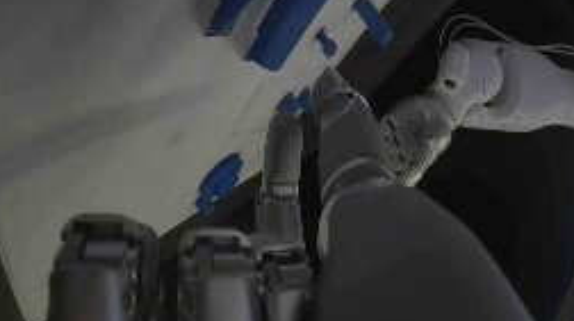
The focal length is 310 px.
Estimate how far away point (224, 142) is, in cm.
30.5
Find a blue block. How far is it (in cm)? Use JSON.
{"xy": [294, 10], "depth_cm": 16.0}
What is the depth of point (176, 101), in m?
0.18
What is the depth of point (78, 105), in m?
0.12
